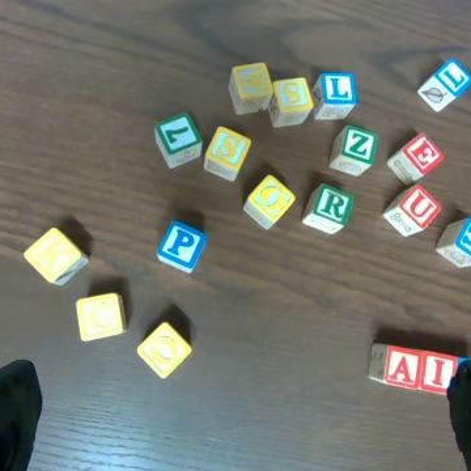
What width must the gripper clear to close on the blue-bordered wooden cube located at [183, 241]? Give it in m. Reply in plain English. -> About 0.030 metres, judging by the image.
Find the real distance, not the image one, between the yellow block located at [164, 351] and the blue-bordered wooden cube located at [183, 241]. Give it in m. Reply in plain English. -> Looks like 0.083 metres.
Would you mind estimating how wide the yellow block located at [164, 351] is? Give it in m. Reply in plain English. -> Something like 0.030 metres.
From where this photo was taken, how far away is the yellow block located at [164, 351]? Give it in m. Reply in plain English. -> Its depth is about 0.311 metres.
